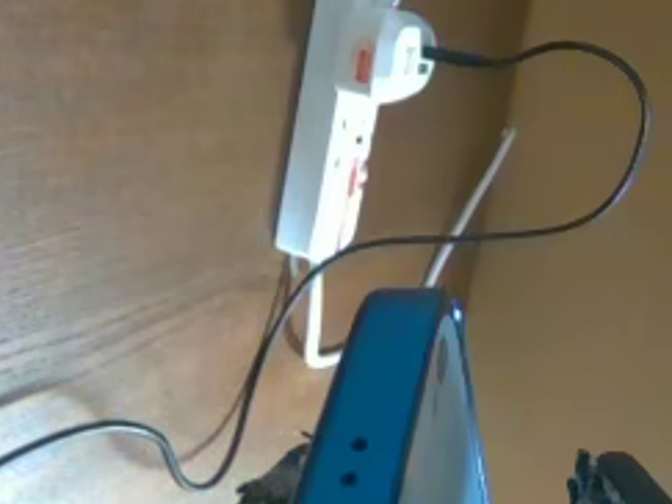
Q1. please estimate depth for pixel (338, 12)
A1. 0.488 m

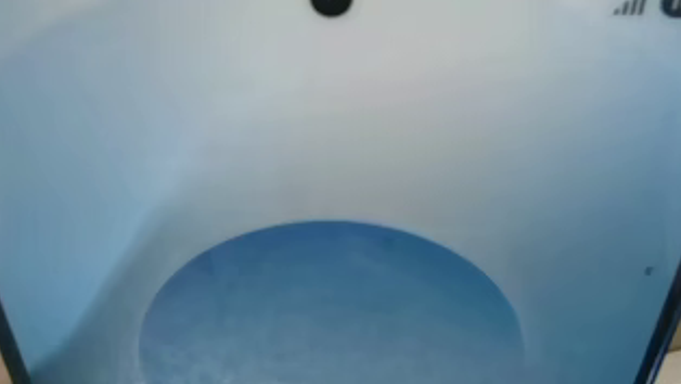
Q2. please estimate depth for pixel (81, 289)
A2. 0.072 m

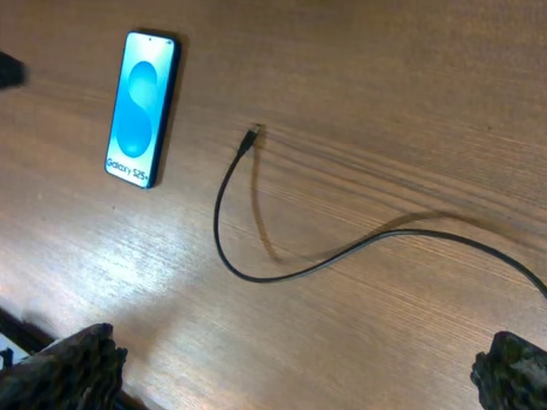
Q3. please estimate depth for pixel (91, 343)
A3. 0.087 m

